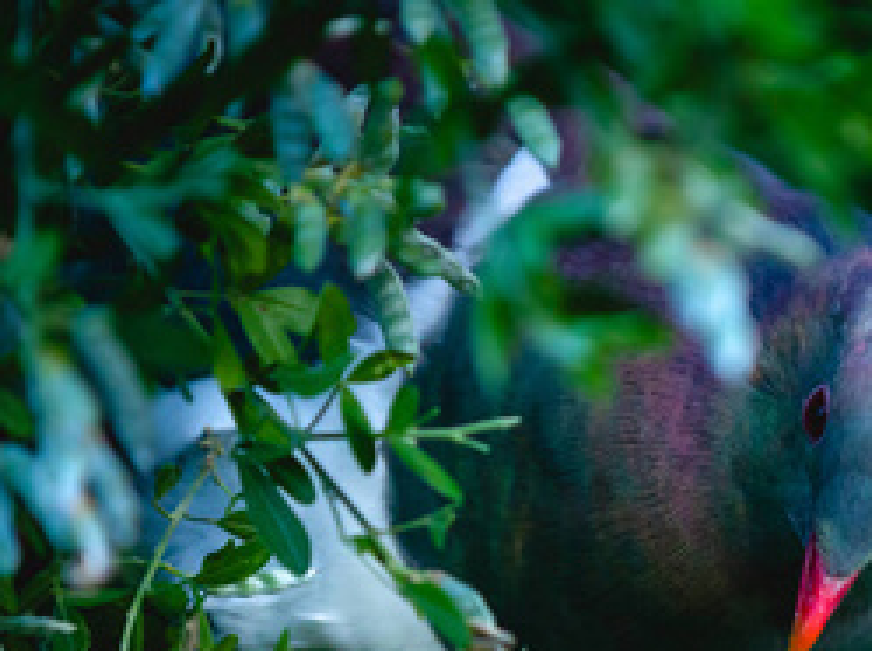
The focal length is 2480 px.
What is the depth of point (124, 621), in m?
0.359
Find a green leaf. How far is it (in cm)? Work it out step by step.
Location: (274, 519)
Edge pixels: (239, 456), (306, 572)
Apparent size = sqrt((306 - 239)**2 + (572 - 456)**2) = 134 px
Real size ~ 1.8 cm
Depth = focal length * real size / apparent size = 2480 * 1.8 / 134 = 33.3 cm
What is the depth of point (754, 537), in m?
0.455
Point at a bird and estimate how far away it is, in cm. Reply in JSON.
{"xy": [663, 488], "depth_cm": 45.3}
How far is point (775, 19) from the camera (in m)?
0.287
